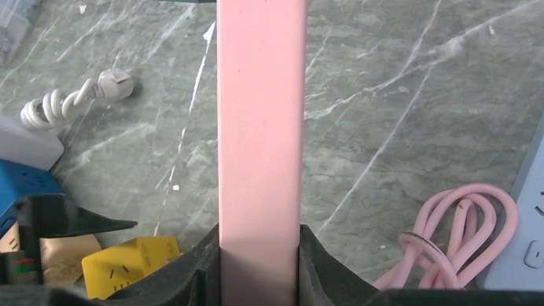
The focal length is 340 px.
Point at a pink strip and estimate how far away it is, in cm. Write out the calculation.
Location: (262, 27)
Edge pixels: (218, 166), (301, 166)
Span in pixels = 301 - 218 = 83 px
Real span: about 2.6 cm
Distance from the camera = focal length * real span / span in pixels = 340 * 2.6 / 83 = 10.7 cm
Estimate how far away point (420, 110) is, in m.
0.290
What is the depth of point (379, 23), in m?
0.309
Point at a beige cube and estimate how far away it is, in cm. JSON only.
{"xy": [65, 251], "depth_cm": 30.5}
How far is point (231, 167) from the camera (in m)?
0.107
